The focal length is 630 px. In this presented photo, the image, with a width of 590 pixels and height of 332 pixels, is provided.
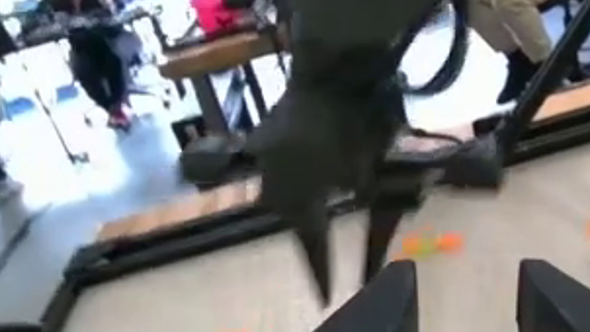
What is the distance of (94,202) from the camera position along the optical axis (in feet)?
10.706

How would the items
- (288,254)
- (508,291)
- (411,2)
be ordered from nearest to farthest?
(411,2), (508,291), (288,254)

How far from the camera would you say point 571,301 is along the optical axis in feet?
0.266

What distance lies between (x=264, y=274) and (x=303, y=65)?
0.399 m

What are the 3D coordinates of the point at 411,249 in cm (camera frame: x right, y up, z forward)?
(11.8, -8.4, 62.8)

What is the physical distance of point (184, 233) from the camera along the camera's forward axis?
2.570 ft

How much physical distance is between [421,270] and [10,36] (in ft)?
11.602

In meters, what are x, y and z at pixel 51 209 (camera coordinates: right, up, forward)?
(-1.173, -0.220, 3.360)

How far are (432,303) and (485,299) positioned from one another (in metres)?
0.048

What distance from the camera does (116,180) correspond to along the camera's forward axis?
3493mm

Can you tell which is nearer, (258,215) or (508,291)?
(508,291)

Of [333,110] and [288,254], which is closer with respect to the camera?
[333,110]

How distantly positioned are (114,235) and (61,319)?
0.159 metres

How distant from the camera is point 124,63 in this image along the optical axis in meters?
3.825

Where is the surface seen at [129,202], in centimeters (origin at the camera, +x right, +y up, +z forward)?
(-75.1, -17.2, 313.1)

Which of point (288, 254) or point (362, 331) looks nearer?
point (362, 331)

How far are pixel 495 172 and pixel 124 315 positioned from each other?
463 millimetres

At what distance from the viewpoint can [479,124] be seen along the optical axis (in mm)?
764

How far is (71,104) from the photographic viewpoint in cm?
406.4

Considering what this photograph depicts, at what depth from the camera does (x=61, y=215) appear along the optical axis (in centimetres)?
322.3

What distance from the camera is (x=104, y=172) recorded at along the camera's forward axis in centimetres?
365.3

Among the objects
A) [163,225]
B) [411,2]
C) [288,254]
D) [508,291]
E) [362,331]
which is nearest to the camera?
[362,331]

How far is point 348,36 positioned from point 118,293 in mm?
527
